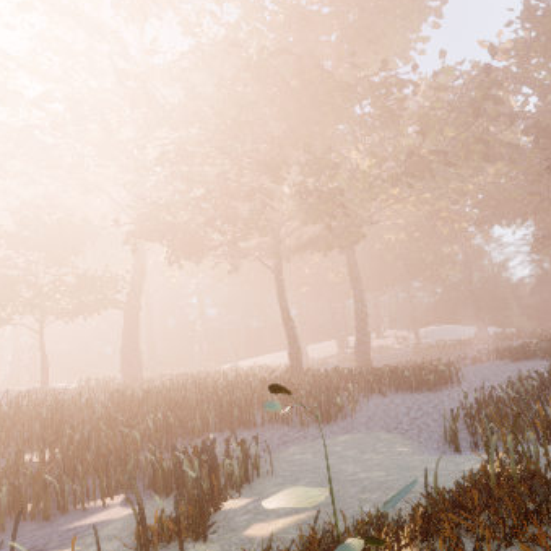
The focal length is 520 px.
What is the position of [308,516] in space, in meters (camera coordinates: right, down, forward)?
(0.59, 3.88, 8.54)

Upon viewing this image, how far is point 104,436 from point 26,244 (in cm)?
2203

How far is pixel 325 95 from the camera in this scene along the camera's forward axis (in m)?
32.3

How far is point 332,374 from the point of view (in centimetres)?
3091

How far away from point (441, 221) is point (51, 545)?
50.1 m

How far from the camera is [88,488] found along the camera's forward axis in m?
14.1

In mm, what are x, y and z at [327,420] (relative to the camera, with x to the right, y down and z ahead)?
(2133, 5542, 20045)

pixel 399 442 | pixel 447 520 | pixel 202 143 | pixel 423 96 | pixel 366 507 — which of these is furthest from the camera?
pixel 423 96

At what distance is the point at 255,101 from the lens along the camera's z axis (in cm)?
3299

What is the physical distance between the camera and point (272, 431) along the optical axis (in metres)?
19.7

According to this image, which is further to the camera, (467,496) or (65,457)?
(65,457)

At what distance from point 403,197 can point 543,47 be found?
20.5 m

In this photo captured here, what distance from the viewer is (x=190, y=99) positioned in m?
32.3

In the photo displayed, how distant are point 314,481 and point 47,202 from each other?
38202mm

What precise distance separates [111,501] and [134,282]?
99.9 feet

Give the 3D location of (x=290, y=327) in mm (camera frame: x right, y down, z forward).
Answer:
(1221, 3383, 34472)

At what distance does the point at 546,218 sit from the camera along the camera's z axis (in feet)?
174

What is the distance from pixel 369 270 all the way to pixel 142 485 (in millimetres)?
51616

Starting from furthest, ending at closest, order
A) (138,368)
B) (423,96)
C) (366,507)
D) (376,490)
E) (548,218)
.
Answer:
(548,218), (138,368), (423,96), (376,490), (366,507)

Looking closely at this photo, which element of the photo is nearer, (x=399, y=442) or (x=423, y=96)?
(x=399, y=442)

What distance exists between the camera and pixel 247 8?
39415mm

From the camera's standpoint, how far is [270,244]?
41609mm
